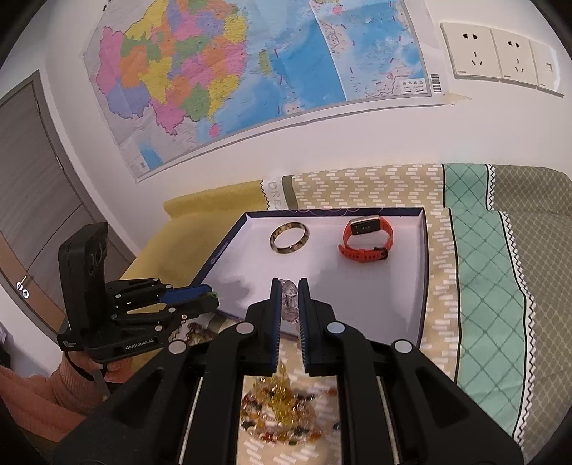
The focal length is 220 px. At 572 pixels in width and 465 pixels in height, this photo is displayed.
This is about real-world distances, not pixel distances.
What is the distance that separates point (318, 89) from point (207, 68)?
0.219 m

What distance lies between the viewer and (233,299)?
0.935 ft

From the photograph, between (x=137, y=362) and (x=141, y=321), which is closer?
(x=141, y=321)

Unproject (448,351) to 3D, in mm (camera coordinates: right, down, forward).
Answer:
(146, 110, 137)

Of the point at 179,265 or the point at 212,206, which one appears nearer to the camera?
the point at 179,265

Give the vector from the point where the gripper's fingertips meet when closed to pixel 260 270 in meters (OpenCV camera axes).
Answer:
(-0.041, 0.022, 0.182)

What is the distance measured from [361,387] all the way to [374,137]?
344 mm

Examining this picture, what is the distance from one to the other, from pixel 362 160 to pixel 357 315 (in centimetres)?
25.2

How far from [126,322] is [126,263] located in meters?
1.509

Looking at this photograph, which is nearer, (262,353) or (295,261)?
(262,353)

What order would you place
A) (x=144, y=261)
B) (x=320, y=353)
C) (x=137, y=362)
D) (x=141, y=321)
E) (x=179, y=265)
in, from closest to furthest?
(x=320, y=353) < (x=141, y=321) < (x=137, y=362) < (x=179, y=265) < (x=144, y=261)

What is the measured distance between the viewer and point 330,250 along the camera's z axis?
28.9 cm

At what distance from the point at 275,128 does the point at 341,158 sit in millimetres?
129

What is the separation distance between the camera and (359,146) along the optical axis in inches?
13.00

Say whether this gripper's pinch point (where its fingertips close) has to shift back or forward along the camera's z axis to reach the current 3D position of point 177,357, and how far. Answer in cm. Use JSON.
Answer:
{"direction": "back", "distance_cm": 7.0}

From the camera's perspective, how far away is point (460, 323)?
150 millimetres

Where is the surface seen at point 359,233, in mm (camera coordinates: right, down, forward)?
(96, 5, 287)

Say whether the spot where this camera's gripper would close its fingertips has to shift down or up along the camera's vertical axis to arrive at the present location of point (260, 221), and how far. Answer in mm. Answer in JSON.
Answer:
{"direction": "up", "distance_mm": 51}

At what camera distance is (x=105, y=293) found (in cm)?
16.6

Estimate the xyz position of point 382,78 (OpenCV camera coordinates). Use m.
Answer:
(0.136, -0.217, 0.240)

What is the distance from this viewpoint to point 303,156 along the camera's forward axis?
1.267 ft

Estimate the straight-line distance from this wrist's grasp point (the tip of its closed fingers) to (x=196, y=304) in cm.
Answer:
11.5

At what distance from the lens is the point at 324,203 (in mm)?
401

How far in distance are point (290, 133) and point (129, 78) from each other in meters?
0.492

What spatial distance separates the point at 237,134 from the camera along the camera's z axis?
1.326ft

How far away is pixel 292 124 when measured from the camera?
0.350 m

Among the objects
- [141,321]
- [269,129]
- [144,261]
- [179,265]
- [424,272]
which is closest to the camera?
[141,321]
